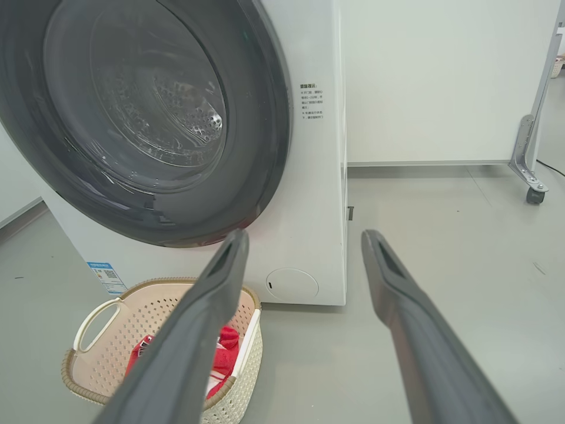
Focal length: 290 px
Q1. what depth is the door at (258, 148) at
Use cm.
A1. 40.2 cm

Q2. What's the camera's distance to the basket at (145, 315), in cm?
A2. 58.6 cm

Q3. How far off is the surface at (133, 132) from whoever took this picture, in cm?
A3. 51.1 cm

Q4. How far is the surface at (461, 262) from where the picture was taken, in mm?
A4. 698 mm

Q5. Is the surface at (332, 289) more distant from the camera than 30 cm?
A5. yes

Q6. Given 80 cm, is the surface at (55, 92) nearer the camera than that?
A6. yes

